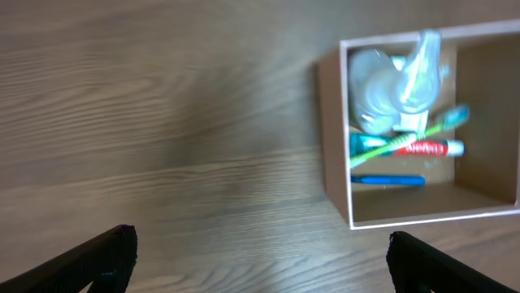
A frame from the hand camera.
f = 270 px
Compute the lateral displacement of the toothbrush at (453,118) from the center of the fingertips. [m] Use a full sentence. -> The lateral move that lines the hand up with the toothbrush at (453,118) is 0.249 meters right.
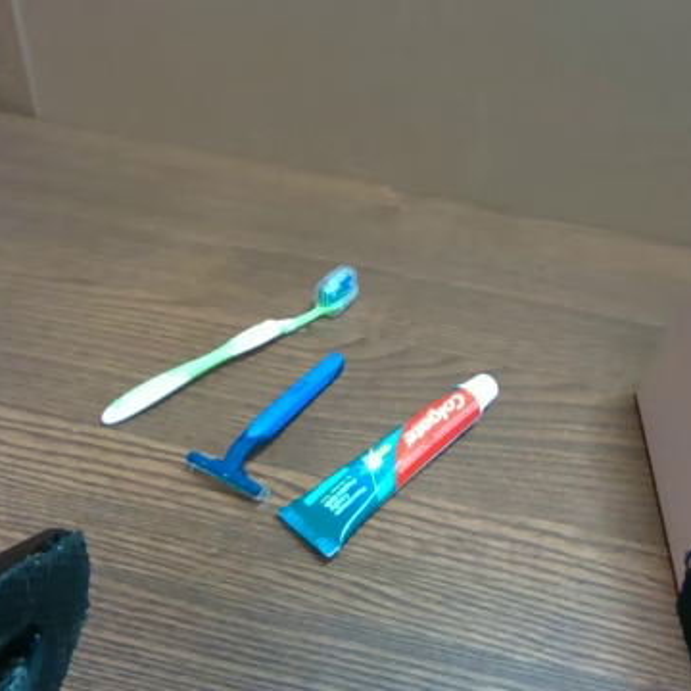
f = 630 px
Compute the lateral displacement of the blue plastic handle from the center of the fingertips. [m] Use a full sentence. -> The lateral move that lines the hand up with the blue plastic handle is 0.043 meters left.
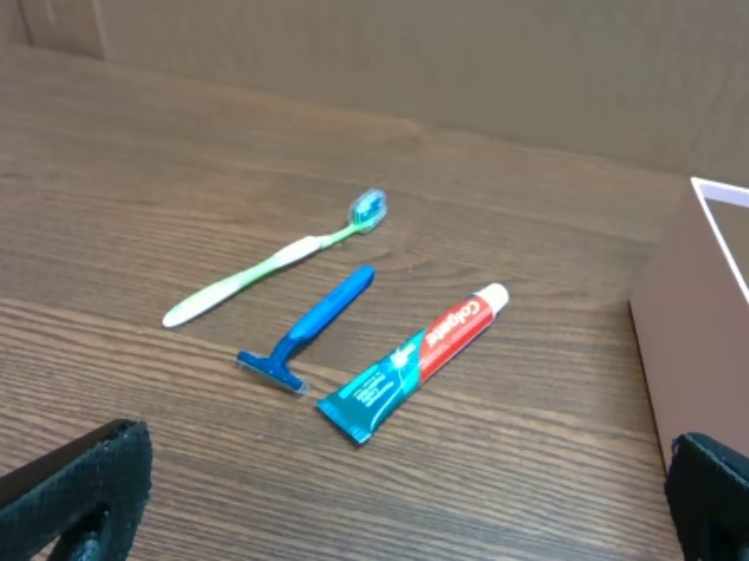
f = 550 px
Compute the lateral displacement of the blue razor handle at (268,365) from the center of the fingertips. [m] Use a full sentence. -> The lateral move that lines the hand up with the blue razor handle at (268,365) is 0.074 meters left.
